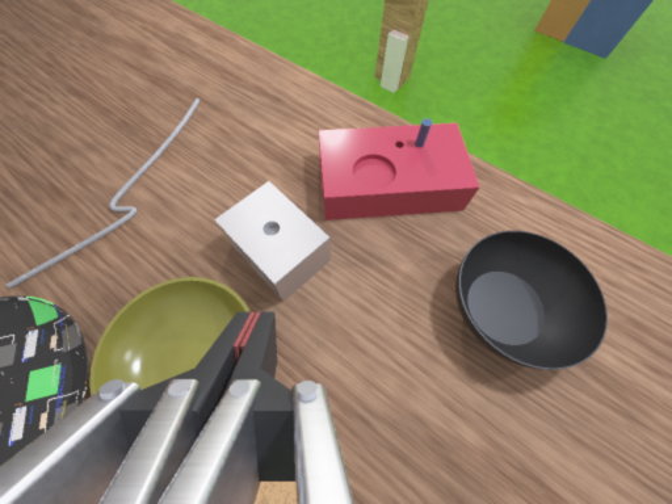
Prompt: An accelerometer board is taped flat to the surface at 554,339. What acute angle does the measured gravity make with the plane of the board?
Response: 42°

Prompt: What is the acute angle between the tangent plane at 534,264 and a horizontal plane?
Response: 54°

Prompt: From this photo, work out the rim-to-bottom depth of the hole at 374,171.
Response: 0.006 meters

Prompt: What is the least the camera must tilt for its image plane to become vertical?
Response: 65°

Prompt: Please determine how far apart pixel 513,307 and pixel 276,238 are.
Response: 0.215 meters

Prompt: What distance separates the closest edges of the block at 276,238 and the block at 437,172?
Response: 0.027 meters

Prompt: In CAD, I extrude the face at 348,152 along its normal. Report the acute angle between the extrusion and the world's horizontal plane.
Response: 90°

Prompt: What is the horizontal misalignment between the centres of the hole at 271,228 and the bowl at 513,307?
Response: 0.210 meters

